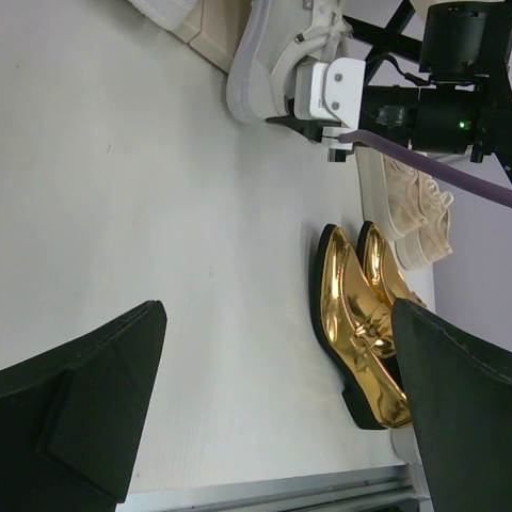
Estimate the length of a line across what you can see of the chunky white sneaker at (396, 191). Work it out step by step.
Real size ~ 9.5 cm
Edge pixels: (362, 196), (419, 188)
Size in pixels = sqrt((419 - 362)**2 + (196 - 188)**2) = 58 px
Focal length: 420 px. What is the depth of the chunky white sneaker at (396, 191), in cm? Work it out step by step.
Distance = focal length * real size / size in pixels = 420 * 9.5 / 58 = 68.8 cm
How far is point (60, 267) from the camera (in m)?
0.311
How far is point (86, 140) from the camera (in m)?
0.345
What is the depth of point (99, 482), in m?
0.098
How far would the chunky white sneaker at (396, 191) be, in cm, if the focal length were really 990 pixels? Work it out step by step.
Distance = focal length * real size / size in pixels = 990 * 9.5 / 58 = 162.2 cm
